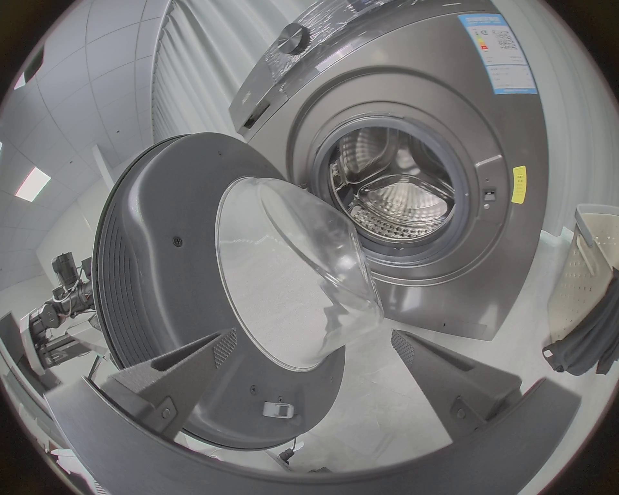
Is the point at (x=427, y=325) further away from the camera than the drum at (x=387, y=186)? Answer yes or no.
No.
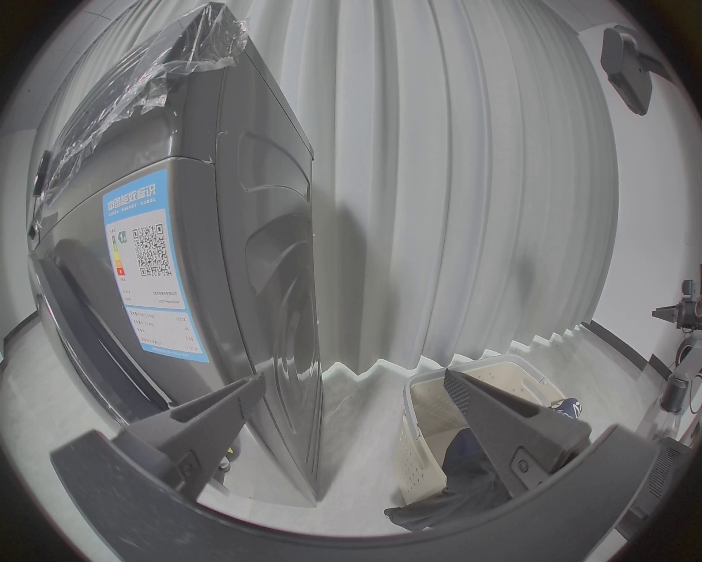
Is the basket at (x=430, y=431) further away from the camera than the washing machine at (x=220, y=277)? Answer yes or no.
Yes.
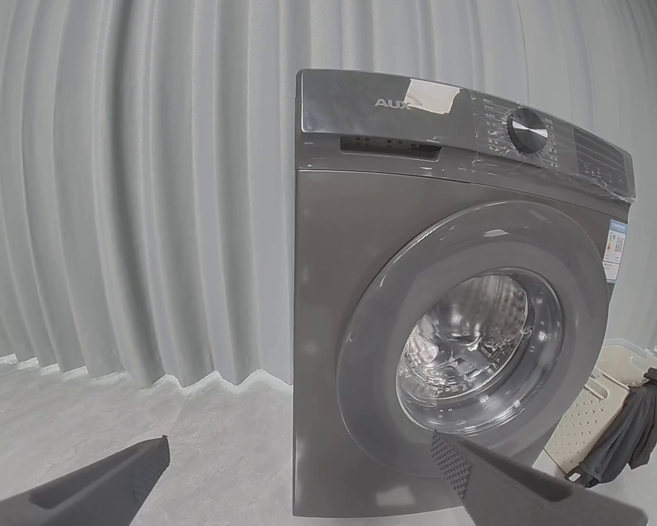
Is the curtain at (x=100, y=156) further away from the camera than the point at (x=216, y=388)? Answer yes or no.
No.
